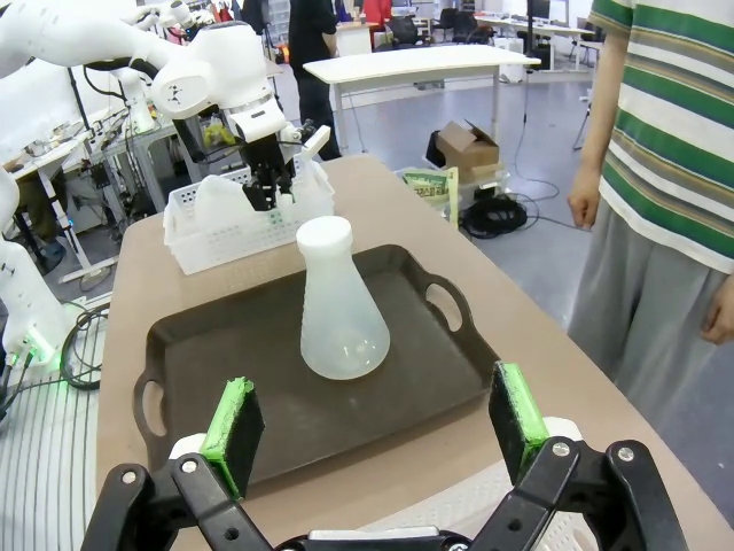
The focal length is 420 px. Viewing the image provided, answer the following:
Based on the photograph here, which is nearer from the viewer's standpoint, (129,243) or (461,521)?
(461,521)

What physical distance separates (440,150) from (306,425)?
2.261 meters

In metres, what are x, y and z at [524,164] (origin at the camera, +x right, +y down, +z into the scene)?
(1.185, -0.925, 2.908)

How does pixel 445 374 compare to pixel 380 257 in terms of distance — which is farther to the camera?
pixel 380 257

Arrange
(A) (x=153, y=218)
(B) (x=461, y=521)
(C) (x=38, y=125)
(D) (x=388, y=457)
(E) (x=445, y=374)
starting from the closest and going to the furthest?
1. (B) (x=461, y=521)
2. (D) (x=388, y=457)
3. (E) (x=445, y=374)
4. (A) (x=153, y=218)
5. (C) (x=38, y=125)

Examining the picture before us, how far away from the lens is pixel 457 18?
19.231ft

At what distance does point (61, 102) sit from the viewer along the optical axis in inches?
73.89

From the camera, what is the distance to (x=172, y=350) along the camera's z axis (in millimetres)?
520

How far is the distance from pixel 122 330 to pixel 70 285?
229.6cm

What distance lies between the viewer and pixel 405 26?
5.355 m

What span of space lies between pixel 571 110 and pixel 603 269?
4.193 meters

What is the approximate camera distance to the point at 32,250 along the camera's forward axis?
93.64 inches

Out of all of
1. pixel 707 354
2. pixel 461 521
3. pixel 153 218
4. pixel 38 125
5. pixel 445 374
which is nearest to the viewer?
pixel 461 521

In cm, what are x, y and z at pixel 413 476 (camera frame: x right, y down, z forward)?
(4.3, 18.2, 36.7)

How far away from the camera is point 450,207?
78.88 inches

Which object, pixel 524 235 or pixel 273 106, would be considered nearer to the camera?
pixel 273 106

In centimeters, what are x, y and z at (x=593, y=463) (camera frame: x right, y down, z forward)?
(5.7, 4.4, 8.7)

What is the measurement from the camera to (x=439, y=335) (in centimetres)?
49.8

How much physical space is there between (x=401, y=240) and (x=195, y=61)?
42.0 cm

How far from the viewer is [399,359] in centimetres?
47.7

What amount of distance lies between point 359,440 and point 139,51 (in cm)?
61.2

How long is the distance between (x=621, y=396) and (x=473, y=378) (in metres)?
0.176

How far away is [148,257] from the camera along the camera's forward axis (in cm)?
71.4
